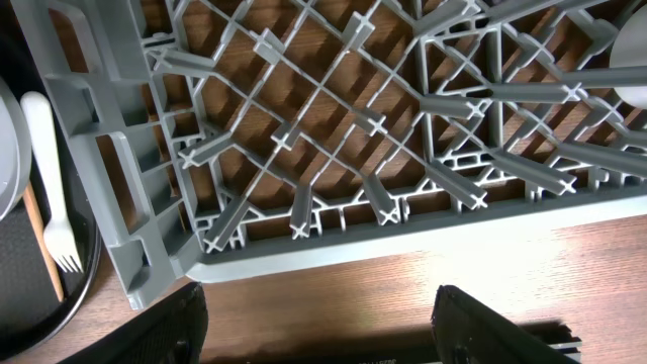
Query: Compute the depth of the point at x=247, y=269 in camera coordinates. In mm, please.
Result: Maybe 275 millimetres.
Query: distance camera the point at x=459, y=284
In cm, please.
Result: About 31.1 centimetres.
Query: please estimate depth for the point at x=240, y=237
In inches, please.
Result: 11.1 inches from the camera.
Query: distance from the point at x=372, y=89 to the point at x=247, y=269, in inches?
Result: About 7.1 inches apart.
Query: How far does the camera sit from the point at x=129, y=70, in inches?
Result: Maybe 8.8 inches.
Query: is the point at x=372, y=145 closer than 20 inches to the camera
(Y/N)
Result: Y
